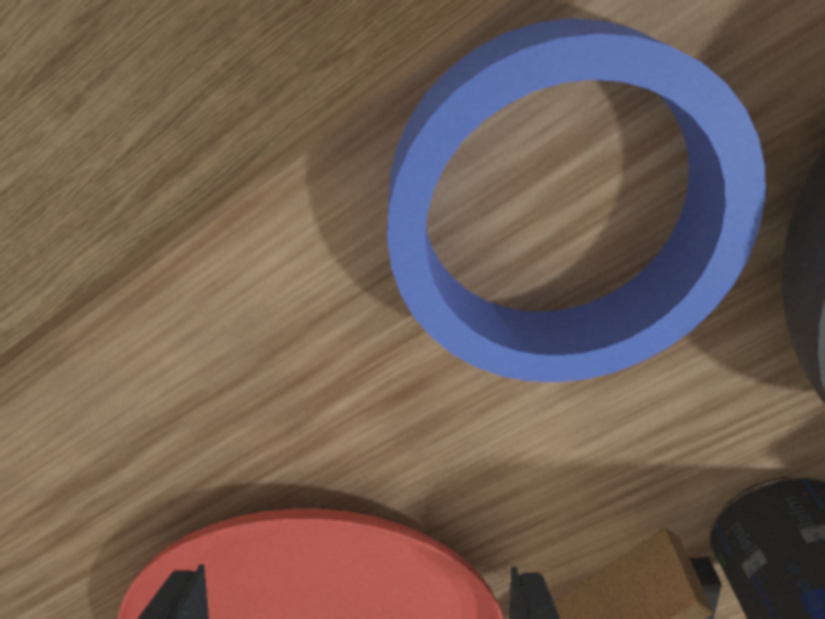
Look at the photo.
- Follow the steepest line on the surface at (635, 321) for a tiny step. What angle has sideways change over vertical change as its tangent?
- approx. 0 deg
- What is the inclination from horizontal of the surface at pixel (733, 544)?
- approx. 90 deg
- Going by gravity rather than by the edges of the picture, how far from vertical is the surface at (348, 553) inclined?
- approx. 90 deg
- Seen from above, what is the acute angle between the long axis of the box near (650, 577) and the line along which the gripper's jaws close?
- approx. 50 deg
